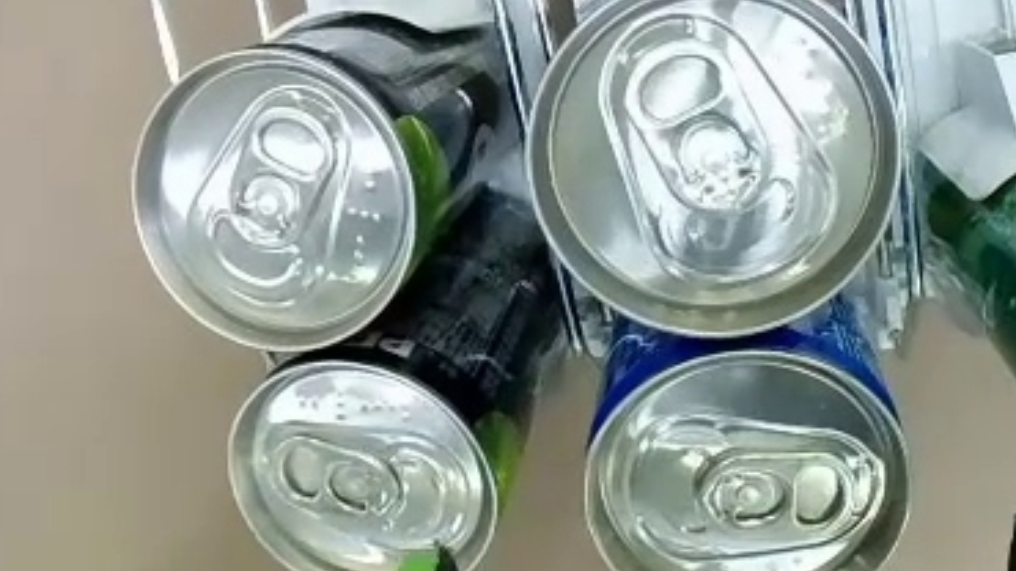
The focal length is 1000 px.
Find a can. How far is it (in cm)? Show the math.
Location: (712, 138)
Endpoints: (580, 281), (842, 19)
Size in pixels = √((842 - 580)² + (281 - 19)²) = 371 px
Physical size ≈ 5.1 cm
Distance from the camera = focal length × physical size / size in pixels = 1000 × 5.1 / 371 = 13.7 cm
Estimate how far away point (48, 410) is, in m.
0.32
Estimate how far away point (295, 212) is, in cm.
15.5
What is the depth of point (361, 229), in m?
0.16
